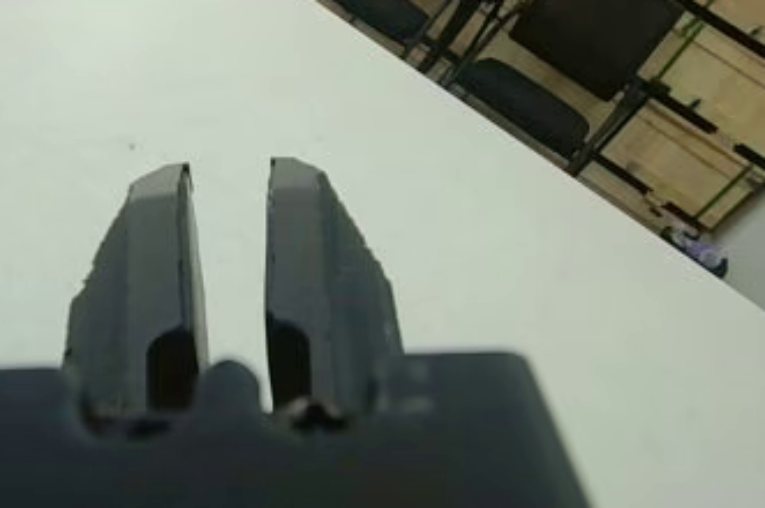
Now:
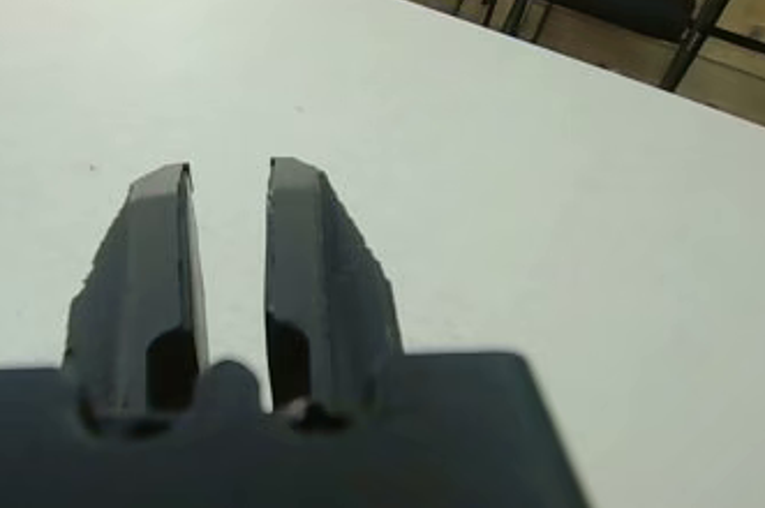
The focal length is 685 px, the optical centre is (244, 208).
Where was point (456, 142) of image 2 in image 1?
[453, 204]
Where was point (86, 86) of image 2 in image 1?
[120, 57]
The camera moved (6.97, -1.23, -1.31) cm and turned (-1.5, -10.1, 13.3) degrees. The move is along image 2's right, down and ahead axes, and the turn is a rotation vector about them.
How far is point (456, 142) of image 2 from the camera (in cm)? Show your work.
Same point in image 1: (453, 204)
Lens distortion: small
Corrected for the turn = (453, 204) rotated by (1.5, 10.1, -13.3) degrees = (584, 119)
Parallax in x = 584 - 456 = 128 px
Pixels from centre = 584 - 244 = 340 px
Depth = (focal length * move right - pixels from centre * move ahead) / parallax = (685 * 6.97 - 340 * (-1.31)) / 128 = (4774.45 - (-445.4)) / 128 = 5219.85 / 128 = 40.8 cm
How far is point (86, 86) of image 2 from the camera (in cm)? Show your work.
Same point in image 1: (120, 57)
Lens distortion: small
Corrected for the turn = (120, 57) rotated by (1.5, 10.1, -13.3) degrees = (208, 60)
Parallax in x = 208 - 86 = 122 px
Pixels from centre = 208 - 244 = -36 px
Depth = (focal length * move right - pixels from centre * move ahead) / parallax = (685 * 6.97 - (-36) * (-1.31)) / 122 = (4774.45 - 47.16) / 122 = 4727.29 / 122 = 38.7 cm
